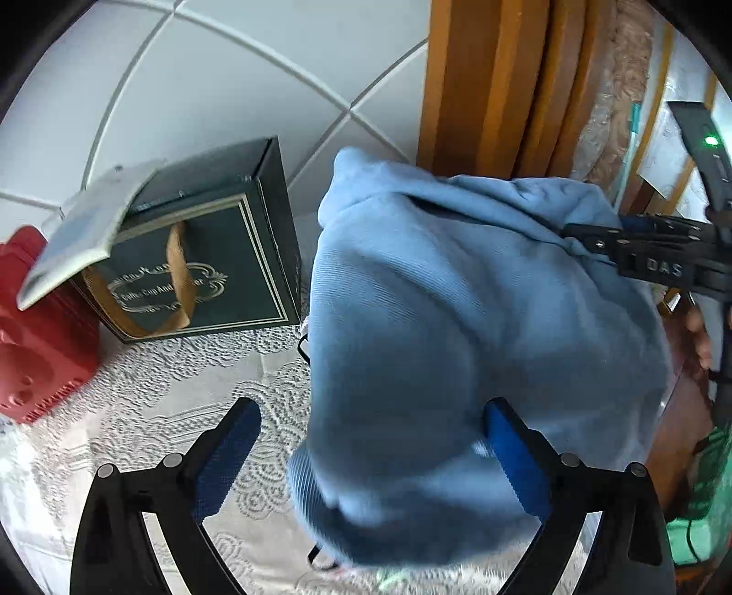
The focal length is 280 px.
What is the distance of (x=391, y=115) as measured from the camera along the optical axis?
1.317ft

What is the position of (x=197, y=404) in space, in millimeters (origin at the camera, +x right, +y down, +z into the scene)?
(-181, 93, 246)

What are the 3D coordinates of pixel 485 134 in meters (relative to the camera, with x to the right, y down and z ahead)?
(0.213, -0.334, 0.407)

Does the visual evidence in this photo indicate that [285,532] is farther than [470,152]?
No

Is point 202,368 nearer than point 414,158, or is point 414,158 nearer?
point 202,368

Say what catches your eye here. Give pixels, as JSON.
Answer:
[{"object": "dark green gift box", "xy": [201, 256]}, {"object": "grey booklet", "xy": [87, 229]}, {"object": "red bag", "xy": [36, 330]}, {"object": "white lace tablecloth", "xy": [151, 412]}, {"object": "light blue garment", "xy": [458, 321]}]

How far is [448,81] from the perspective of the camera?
31.7 cm

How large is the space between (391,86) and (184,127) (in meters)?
0.339

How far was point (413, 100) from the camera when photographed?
14.99 inches

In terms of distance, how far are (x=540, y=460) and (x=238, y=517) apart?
0.243m

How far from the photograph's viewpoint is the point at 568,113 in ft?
1.265

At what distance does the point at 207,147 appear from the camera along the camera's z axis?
335mm

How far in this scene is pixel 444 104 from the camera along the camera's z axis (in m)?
0.356

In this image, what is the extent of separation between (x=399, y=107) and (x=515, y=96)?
0.682 feet

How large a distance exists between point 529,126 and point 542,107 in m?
0.057

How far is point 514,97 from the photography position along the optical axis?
0.319 m

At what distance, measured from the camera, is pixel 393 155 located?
479mm

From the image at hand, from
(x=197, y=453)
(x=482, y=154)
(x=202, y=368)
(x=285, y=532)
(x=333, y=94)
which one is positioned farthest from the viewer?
(x=482, y=154)
